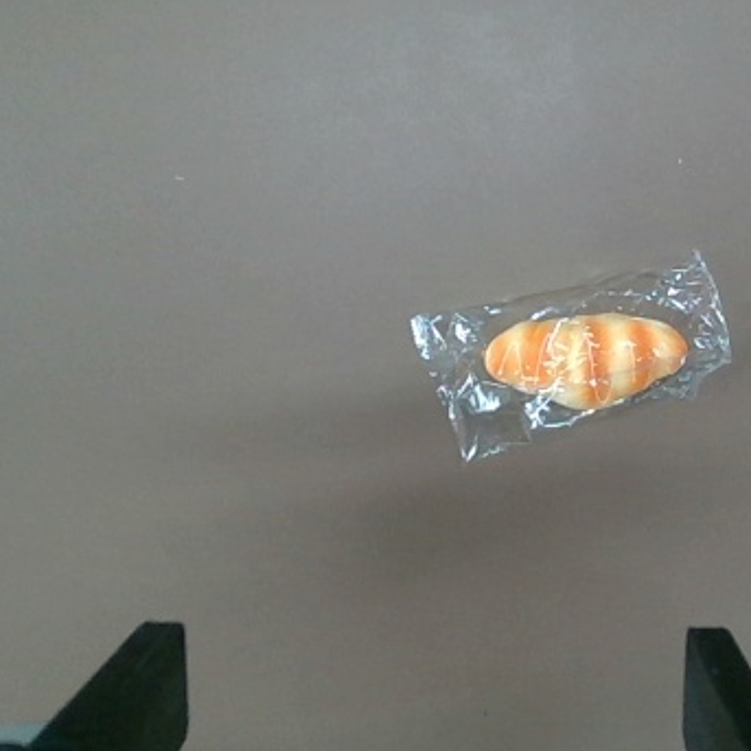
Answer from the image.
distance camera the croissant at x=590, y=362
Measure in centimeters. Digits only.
55.2
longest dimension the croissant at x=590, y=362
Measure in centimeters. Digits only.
13.1
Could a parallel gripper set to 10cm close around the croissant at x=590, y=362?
yes
